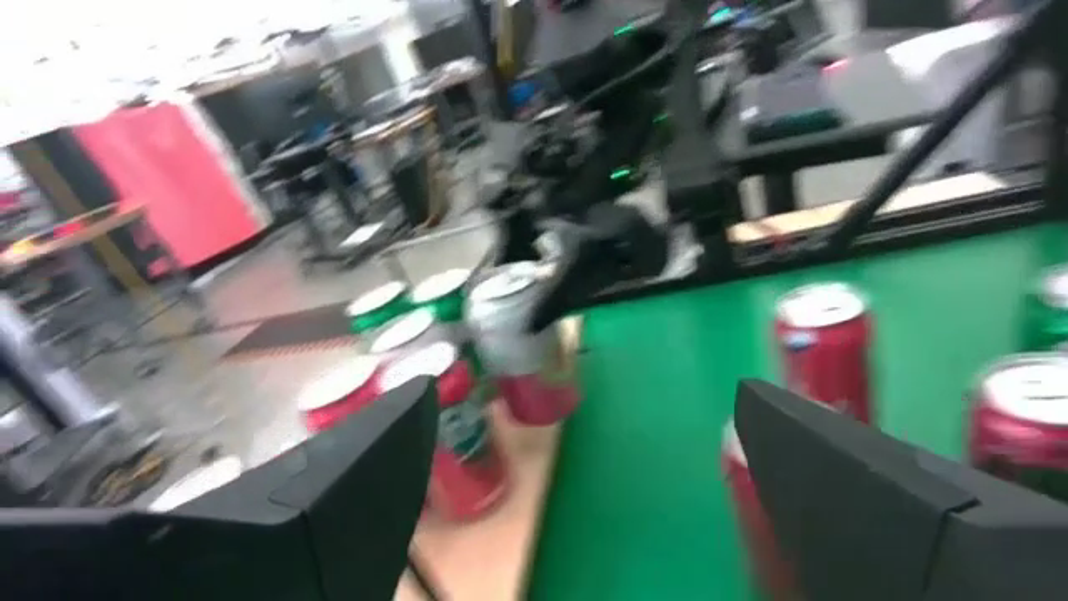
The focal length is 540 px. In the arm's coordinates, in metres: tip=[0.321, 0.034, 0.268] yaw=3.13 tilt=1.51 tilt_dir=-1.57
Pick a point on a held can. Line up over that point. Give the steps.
Held can: pixel (506, 321)
Going straight down, the gripper lands: below the picture
Error right in the picture ≈ -0.063 m
Error up in the picture ≈ 0.255 m
Picture right, in the arm's axes = (cos(yaw), sin(yaw)) = (cos(3.13), sin(3.13)) = (-1.000, 0.012)
Picture up, in the arm's axes = (-sin(yaw), cos(yaw)) = (-0.012, -1.000)
Move = error right * picture right + error up * picture up = -0.063 * (-1.000, 0.012) + 0.255 * (-0.012, -1.000) = (0.060, -0.256) m
Target = tip + move = (0.321, 0.034) + (0.060, -0.256) = (0.381, -0.222) m
Length of the move = sqrt(0.060^2 + (-0.256)^2) = 0.263 m
Lined up before moving (within 0.02 m)? 0.263 >= 0.02, so no
